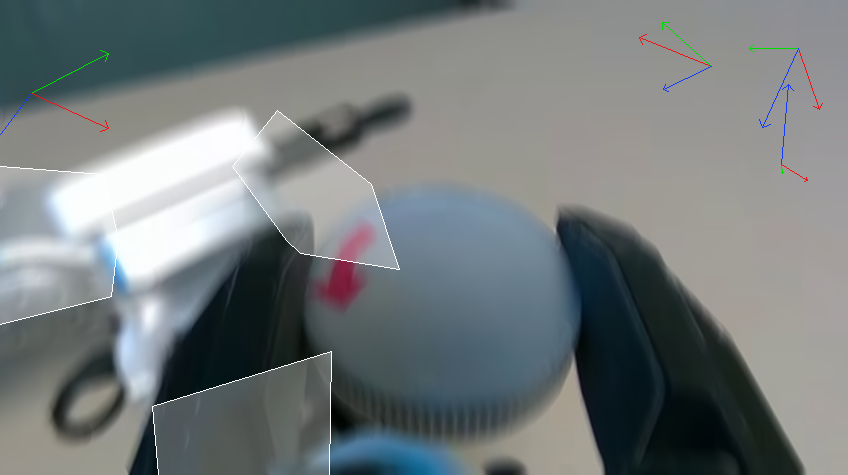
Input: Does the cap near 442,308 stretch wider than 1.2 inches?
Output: yes
